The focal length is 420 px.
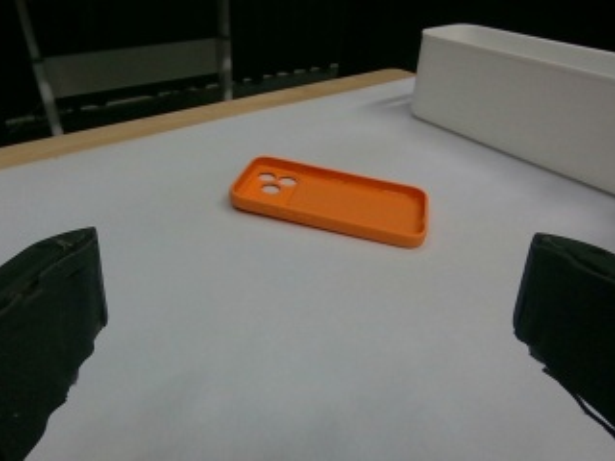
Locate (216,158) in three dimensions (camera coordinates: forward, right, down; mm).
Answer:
(396, -88, -69)

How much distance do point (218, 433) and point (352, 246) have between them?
16.1 centimetres

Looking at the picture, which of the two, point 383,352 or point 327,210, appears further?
point 327,210

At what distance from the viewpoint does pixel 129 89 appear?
1987mm

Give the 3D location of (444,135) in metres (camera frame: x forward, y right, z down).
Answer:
(0.480, 0.152, -0.106)

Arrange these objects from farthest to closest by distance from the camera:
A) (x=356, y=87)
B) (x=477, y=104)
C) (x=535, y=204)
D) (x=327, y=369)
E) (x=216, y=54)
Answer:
(x=216, y=54) > (x=356, y=87) > (x=477, y=104) > (x=535, y=204) > (x=327, y=369)

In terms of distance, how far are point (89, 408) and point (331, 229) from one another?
0.194 m

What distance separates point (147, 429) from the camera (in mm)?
182

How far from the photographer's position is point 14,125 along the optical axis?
64.39 inches

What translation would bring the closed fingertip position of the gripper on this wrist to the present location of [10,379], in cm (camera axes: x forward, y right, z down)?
(-5.4, -4.5, 1.5)

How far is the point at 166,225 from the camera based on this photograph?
0.304 m

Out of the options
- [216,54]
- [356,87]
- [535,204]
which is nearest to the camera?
[535,204]

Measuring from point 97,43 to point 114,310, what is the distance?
5.939ft

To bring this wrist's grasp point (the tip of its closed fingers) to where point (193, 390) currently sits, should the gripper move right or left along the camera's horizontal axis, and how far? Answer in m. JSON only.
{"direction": "left", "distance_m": 0.056}

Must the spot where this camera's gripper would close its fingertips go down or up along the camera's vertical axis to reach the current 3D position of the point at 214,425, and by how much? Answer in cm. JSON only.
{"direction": "down", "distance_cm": 8.2}

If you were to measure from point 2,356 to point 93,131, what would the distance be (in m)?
0.480

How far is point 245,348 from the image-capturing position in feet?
0.733

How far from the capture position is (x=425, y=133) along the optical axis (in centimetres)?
48.3

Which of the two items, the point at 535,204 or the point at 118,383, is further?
the point at 535,204

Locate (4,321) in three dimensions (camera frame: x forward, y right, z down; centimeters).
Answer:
(5.8, -4.5, 1.4)

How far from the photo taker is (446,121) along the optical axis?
0.482 metres

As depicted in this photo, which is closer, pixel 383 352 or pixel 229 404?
pixel 229 404

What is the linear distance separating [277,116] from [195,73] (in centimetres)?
152.1

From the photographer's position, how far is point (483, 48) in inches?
16.58

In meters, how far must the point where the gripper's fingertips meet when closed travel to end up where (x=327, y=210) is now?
0.224

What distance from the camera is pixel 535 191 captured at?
393mm

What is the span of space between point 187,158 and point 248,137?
0.078 metres
